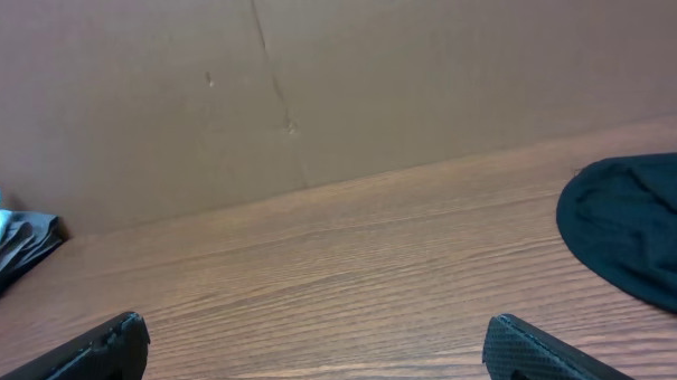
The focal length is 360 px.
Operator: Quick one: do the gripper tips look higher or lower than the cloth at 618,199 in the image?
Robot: lower
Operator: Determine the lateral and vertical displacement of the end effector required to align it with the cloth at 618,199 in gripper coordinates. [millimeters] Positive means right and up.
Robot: 324, -89
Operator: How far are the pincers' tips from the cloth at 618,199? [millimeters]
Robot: 440
